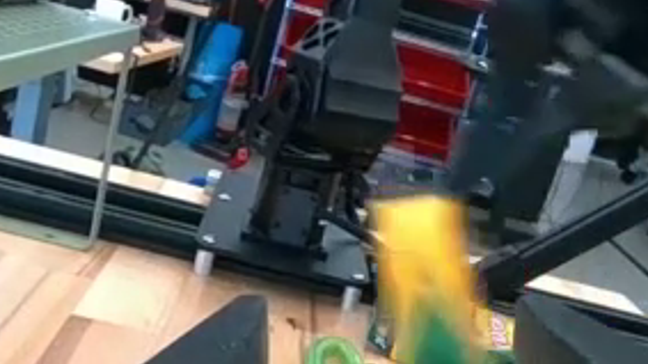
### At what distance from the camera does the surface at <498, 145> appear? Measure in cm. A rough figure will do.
29 cm

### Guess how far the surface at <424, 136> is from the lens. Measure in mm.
3823 mm

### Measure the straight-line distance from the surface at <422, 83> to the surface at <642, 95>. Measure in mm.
3558 mm

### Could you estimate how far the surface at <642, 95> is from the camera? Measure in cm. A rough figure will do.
27 cm

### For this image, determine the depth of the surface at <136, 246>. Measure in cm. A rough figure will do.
52 cm

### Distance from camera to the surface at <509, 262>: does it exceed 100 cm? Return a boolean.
False

